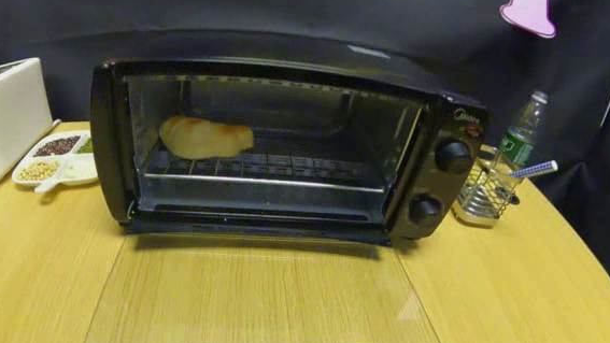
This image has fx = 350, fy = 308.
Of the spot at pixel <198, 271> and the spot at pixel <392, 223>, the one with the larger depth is the spot at pixel <392, 223>.
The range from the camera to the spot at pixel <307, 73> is twenty-five centimetres.
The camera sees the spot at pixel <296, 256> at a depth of thirty-two centimetres.
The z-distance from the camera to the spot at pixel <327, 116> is forty-nine centimetres.
